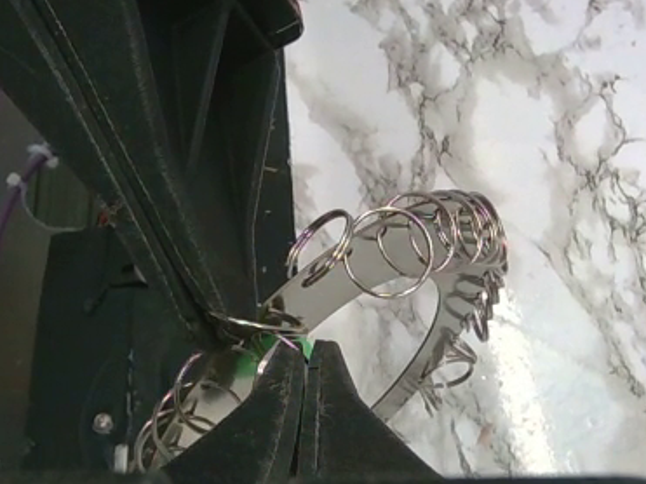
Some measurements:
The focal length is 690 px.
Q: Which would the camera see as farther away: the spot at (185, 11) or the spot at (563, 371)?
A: The spot at (563, 371)
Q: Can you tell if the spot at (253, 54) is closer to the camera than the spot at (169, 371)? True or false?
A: True
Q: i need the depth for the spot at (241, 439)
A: Around 9.1 centimetres
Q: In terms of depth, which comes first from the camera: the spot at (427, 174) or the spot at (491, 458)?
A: The spot at (491, 458)
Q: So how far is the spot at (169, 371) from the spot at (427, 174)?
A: Around 19.7 centimetres
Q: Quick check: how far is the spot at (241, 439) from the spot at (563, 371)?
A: Around 29.8 centimetres
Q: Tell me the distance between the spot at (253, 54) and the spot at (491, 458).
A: Around 24.5 centimetres
